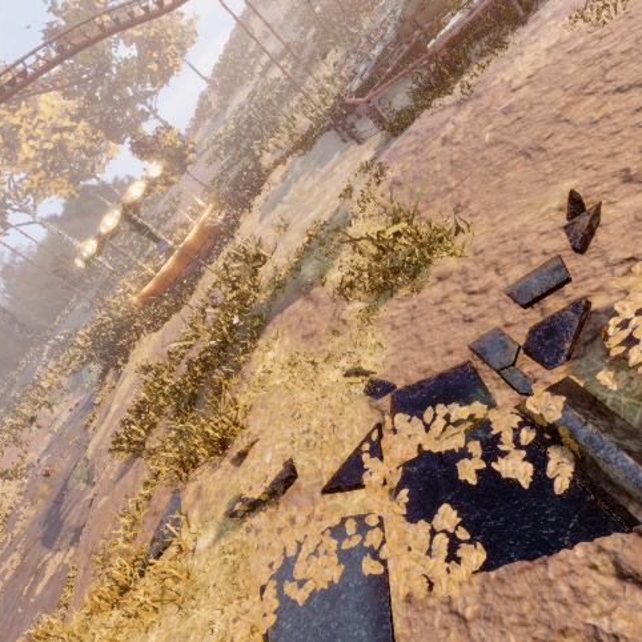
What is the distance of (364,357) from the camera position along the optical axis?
616 centimetres

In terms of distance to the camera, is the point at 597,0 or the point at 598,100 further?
the point at 597,0

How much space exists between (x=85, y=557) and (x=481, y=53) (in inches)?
542

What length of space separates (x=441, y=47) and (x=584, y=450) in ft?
33.6

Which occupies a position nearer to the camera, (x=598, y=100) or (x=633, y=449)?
(x=633, y=449)

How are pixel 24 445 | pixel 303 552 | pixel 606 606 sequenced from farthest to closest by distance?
pixel 24 445
pixel 303 552
pixel 606 606

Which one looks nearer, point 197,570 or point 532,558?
point 532,558

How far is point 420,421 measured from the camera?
177 inches

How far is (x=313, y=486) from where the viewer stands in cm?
520

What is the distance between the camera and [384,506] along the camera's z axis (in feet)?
13.8

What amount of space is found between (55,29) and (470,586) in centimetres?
6585

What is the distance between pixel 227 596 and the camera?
5.16 meters

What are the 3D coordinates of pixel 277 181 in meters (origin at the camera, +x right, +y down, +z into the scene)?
(-2.18, -7.08, 21.60)

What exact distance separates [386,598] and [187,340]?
10986mm

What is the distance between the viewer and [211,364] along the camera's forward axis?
34.6 feet

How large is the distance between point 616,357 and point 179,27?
72883 mm

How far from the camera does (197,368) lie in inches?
412

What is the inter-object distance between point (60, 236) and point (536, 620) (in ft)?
214

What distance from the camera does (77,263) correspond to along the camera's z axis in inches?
958

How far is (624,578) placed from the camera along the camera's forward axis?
2.57 meters

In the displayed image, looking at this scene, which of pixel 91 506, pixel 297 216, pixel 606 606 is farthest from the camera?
pixel 297 216

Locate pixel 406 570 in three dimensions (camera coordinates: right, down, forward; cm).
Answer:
(74, 214, 366)

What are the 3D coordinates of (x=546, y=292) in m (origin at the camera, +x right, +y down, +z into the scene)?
(2.26, -0.29, 4.23)
